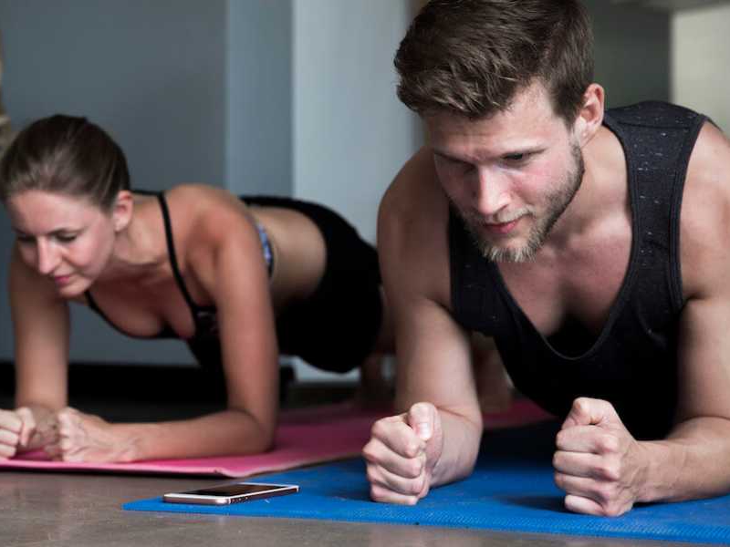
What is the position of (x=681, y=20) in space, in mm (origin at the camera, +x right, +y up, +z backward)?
(1102, 882, -4548)

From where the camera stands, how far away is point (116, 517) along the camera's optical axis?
1.85 meters

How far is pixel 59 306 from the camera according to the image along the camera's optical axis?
2798mm

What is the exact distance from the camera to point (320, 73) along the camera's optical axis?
456 centimetres

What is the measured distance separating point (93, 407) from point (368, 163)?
135 cm

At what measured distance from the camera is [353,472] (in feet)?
7.61

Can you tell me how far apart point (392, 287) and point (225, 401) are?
2.41 m

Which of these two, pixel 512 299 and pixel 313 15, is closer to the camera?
pixel 512 299

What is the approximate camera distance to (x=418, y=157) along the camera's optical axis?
2147mm

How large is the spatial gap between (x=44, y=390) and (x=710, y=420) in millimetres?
1466

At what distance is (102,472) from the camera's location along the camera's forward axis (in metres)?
2.36

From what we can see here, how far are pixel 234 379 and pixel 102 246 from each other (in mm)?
370

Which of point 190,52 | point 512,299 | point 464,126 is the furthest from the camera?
point 190,52

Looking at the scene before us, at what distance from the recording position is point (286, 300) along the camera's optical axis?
313cm

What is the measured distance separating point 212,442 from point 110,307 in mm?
574

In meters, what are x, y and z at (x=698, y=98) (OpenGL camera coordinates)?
(1.15, 0.61, -4.52)

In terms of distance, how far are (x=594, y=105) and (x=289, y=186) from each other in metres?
2.62

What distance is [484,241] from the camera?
5.91ft

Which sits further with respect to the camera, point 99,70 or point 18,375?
point 99,70

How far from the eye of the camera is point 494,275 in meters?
2.05

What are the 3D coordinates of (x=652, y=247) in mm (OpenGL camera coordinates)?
(435, 39, -1973)

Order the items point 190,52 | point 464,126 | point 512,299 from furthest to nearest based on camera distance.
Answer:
1. point 190,52
2. point 512,299
3. point 464,126
